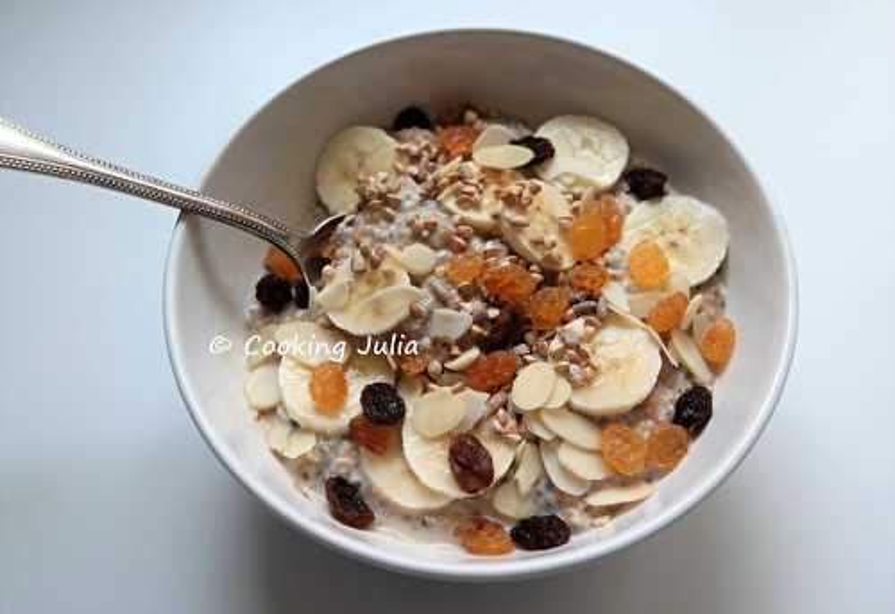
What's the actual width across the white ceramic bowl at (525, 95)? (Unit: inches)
Somewhere near 6.0 in.
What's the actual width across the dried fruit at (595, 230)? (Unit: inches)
Somewhere near 0.5 in.
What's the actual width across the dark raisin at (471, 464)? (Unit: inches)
Somewhere near 0.4 in.
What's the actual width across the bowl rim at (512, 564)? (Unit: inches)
Somewhere near 5.8 in.
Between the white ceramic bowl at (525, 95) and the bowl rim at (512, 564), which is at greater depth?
The white ceramic bowl is the farther one.
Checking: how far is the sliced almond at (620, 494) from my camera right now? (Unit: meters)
About 0.405 m from the camera.
